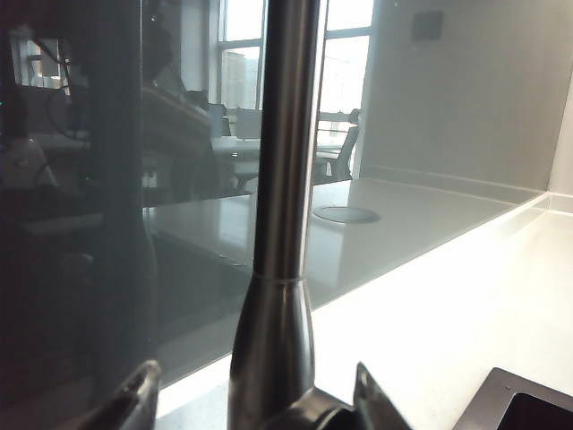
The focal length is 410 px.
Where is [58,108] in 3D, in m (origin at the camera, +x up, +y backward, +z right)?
(0.045, -0.170, -0.098)

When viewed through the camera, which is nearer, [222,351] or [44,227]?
[44,227]

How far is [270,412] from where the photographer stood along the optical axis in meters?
0.097

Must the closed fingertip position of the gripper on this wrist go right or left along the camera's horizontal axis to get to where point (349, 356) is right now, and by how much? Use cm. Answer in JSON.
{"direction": "right", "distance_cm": 5.8}

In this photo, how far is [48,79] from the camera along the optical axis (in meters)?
0.165

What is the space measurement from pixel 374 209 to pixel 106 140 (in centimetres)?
27.4

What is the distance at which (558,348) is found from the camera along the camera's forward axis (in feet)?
1.301

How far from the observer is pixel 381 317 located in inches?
16.44

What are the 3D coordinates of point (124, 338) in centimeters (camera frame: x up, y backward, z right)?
(-6.4, -21.5, -8.9)

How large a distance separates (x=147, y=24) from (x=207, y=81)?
0.040 m

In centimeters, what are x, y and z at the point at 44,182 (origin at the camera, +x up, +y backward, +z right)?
(1.4, -17.2, -10.5)

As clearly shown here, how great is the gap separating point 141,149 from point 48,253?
63 mm

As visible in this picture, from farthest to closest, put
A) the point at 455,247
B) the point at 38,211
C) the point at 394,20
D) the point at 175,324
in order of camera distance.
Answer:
the point at 455,247 → the point at 394,20 → the point at 175,324 → the point at 38,211

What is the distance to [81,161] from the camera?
18.1 centimetres

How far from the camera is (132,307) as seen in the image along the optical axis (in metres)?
0.215

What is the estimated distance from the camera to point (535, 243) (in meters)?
0.771

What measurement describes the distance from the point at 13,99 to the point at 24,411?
139 mm

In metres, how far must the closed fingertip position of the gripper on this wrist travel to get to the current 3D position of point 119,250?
0.134

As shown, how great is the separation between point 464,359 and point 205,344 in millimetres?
242

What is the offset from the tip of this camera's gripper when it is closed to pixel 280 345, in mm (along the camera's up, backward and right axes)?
(7, -1, 6)

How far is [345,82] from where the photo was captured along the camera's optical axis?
1.054 ft

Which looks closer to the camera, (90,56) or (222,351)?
(90,56)

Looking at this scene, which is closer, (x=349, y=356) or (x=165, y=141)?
(x=165, y=141)

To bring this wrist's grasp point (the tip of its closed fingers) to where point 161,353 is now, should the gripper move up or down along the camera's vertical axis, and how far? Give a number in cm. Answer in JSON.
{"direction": "down", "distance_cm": 4.1}

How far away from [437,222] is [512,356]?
0.649 feet

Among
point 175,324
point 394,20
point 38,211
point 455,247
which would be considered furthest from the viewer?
point 455,247

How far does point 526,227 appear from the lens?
35.04 inches
